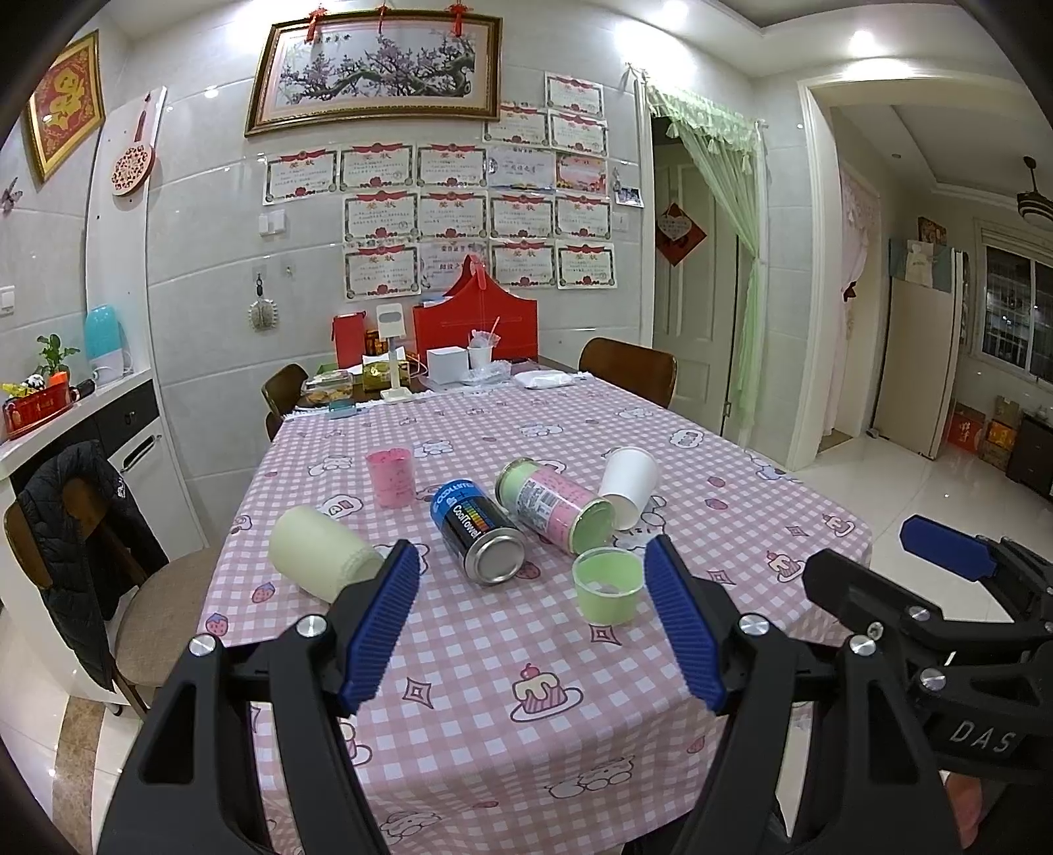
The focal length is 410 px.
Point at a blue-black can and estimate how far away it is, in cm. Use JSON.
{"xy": [479, 531], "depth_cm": 35.1}
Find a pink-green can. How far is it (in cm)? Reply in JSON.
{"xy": [557, 508], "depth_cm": 39.6}
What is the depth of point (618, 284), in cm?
166.4
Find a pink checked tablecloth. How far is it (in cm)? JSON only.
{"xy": [501, 717], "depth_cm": 23.6}
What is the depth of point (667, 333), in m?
2.526
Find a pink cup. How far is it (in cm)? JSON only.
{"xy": [390, 477], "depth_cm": 48.0}
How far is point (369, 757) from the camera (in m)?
0.193
